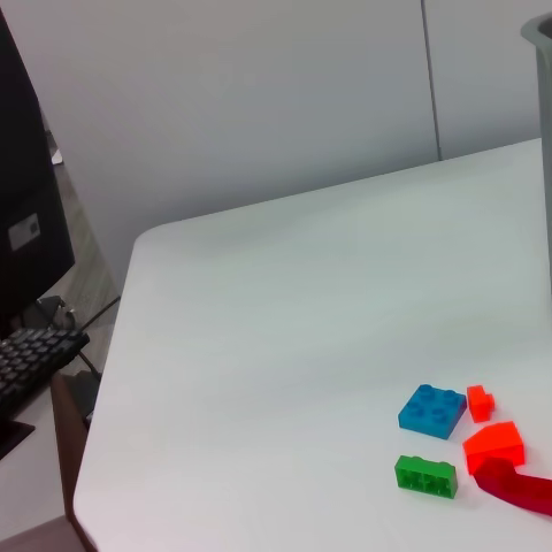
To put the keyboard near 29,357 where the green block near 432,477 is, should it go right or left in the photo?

Right

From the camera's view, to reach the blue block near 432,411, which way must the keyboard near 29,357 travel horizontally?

Right

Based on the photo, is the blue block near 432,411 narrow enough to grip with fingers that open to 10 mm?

No

